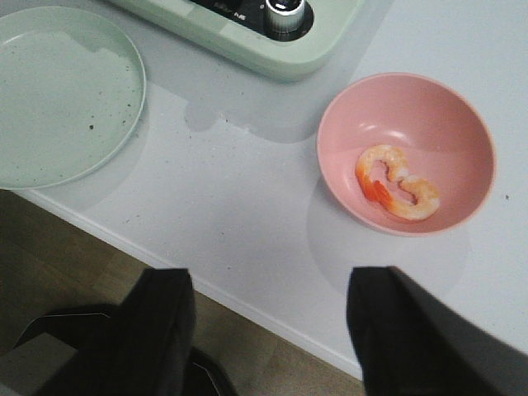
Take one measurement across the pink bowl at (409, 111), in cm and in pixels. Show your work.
Real span ~ 13.3 cm
Edge pixels: (324, 114), (486, 195)
Apparent span = sqrt((486 - 324)**2 + (195 - 114)**2) = 181 px
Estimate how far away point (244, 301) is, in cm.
32.4
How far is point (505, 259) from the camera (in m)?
0.340
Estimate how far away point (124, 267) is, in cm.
110.8
